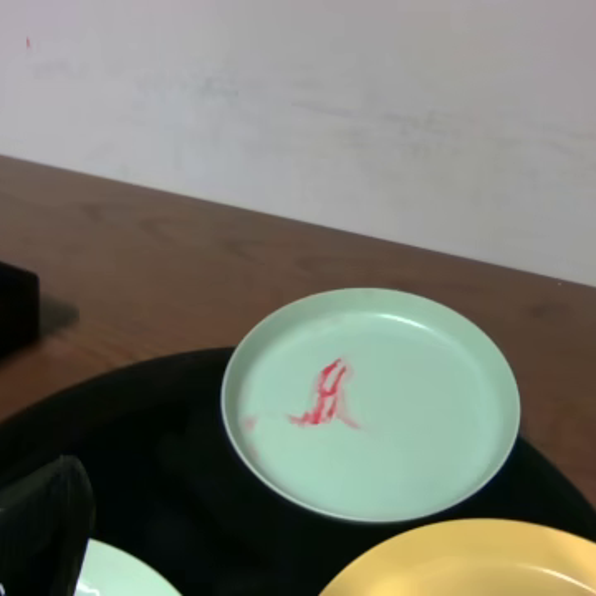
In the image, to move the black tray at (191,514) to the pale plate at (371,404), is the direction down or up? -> up
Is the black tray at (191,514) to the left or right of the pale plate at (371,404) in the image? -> left
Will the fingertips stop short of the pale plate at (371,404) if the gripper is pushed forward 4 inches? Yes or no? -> Yes
